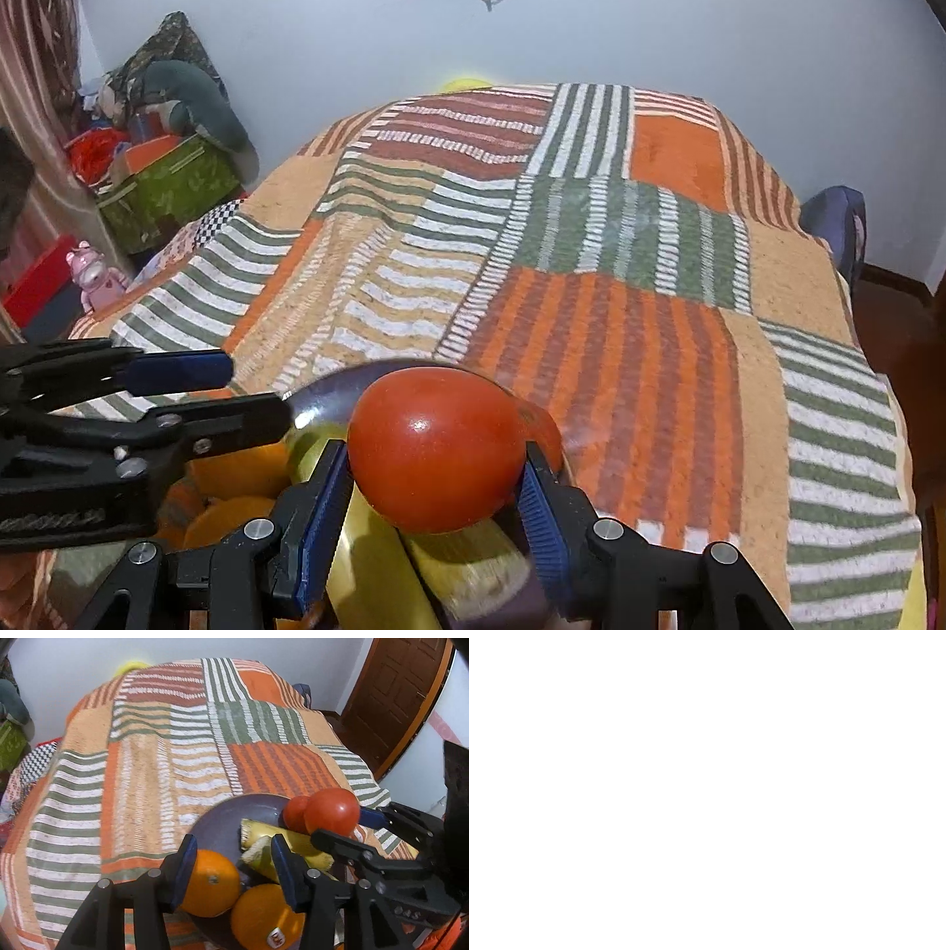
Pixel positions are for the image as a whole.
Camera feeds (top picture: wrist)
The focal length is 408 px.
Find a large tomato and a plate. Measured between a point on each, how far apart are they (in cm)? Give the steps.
Large tomato: at (434, 450), depth ≈ 9.2 cm
Plate: at (336, 397), depth ≈ 23.2 cm
Offset across the image ≈ 5.6 cm
Depth offset = 23.2 − 9.2 = 14.0 cm
Distance = √(offset across the image² + depth offset²) = √(5.6² + 14.0²) = 15.1 cm
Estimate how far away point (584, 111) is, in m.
0.406
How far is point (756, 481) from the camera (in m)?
0.147
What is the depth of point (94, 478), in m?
0.064
